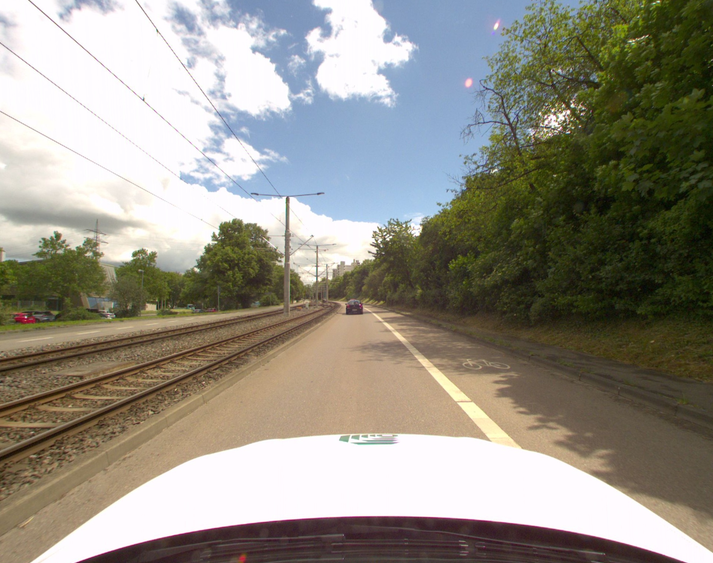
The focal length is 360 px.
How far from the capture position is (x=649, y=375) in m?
6.10

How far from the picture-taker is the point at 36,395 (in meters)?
6.04

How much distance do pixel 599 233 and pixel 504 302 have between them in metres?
4.82

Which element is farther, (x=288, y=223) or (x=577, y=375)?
(x=288, y=223)

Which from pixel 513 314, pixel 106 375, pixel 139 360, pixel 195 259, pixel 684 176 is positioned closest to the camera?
pixel 684 176

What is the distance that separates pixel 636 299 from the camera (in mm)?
8815

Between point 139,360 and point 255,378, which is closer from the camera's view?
point 255,378

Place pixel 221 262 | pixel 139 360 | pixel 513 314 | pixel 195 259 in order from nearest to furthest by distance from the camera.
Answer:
1. pixel 139 360
2. pixel 513 314
3. pixel 221 262
4. pixel 195 259

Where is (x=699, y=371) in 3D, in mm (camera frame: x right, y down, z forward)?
(5685, 1481, 5823)

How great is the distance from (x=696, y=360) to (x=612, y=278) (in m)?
2.84

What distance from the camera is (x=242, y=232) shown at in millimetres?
54621

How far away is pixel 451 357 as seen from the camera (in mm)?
9175

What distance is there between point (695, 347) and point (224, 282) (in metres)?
48.5

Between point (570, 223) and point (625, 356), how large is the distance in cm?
547

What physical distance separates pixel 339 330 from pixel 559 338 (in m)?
10.2

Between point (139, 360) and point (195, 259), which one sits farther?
point (195, 259)

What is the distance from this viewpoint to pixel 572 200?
1176 centimetres

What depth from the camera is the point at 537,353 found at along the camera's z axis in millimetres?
8470

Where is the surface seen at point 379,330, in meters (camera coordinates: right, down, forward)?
(1.13, 2.37, 17.57)

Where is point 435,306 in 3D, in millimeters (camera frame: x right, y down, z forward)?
(6205, 1932, 28363)

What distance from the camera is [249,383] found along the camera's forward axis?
6659 millimetres

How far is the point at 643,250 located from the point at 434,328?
35.2ft

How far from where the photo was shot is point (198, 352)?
1090 centimetres
